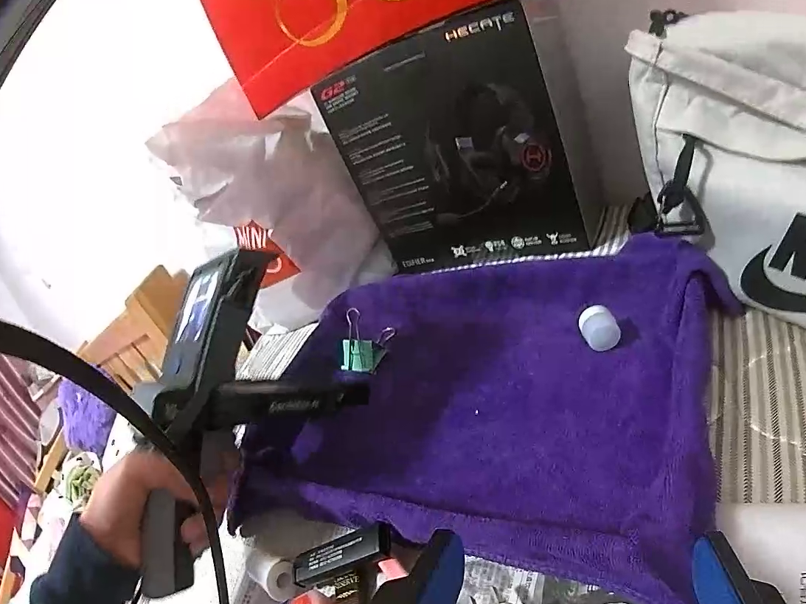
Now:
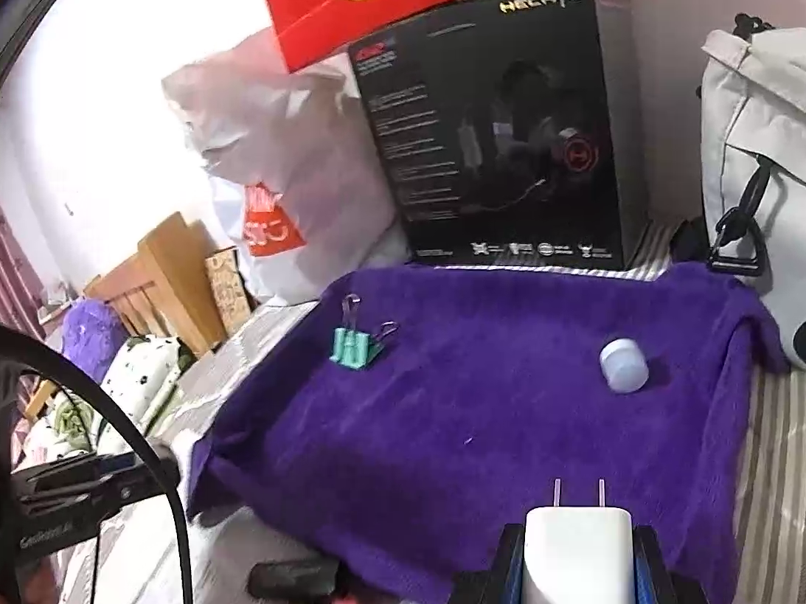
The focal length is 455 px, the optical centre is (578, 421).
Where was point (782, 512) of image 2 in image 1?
[752, 427]
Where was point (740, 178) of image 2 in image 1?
[671, 155]
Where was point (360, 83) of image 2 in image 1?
[327, 120]
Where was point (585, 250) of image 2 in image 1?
[552, 238]
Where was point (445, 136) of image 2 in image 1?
[413, 156]
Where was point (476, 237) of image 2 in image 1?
[453, 242]
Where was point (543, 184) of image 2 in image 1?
[507, 186]
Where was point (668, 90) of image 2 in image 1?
[605, 84]
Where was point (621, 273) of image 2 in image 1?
[587, 253]
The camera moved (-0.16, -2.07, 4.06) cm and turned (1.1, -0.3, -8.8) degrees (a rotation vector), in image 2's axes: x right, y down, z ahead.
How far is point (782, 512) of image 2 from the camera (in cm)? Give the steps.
In image 1: (752, 427)
Lens distortion: too large to triangulate
Depth ~ 19.7 cm
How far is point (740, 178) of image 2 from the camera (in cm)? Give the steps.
In image 1: (671, 155)
Lens distortion: too large to triangulate
Depth ~ 19.9 cm
